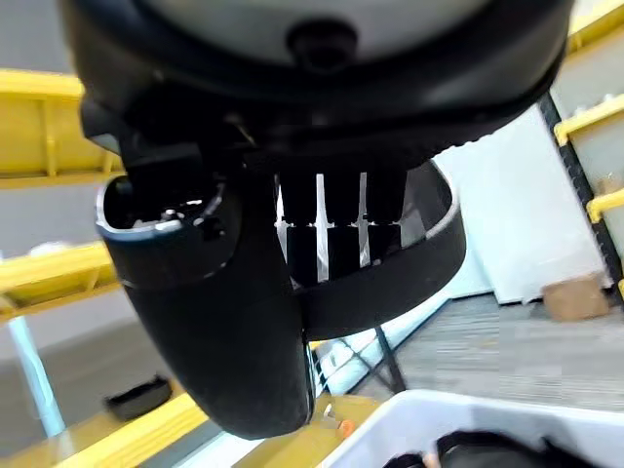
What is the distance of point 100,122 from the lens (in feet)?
0.200

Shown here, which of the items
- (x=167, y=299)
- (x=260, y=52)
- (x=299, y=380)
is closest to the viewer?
(x=260, y=52)

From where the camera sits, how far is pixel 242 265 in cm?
6.8

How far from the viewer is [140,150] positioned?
2.48 inches

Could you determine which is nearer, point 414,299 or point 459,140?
point 459,140

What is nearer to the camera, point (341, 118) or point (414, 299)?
point (341, 118)

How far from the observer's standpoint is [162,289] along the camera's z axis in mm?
65

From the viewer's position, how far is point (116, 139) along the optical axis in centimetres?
6.3

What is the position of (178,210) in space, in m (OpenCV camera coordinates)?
(-0.028, -0.008, 0.063)

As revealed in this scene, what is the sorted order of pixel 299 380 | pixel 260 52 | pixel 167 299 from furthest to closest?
pixel 299 380 > pixel 167 299 > pixel 260 52

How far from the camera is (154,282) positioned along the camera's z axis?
6.4cm

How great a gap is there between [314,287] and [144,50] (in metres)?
0.080

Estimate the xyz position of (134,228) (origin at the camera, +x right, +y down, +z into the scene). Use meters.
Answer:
(-0.037, -0.004, 0.063)

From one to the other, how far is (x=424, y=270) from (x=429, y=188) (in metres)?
0.062

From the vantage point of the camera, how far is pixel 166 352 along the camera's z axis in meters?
0.074

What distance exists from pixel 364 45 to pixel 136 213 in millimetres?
57

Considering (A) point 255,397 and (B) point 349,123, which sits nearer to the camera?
(B) point 349,123

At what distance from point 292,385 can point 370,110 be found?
7.7cm

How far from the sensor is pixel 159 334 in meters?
0.072

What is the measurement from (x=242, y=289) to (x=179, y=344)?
0.021 metres

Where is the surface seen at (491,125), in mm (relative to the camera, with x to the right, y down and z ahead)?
(39, -26, 62)

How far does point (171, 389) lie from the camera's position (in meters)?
0.731
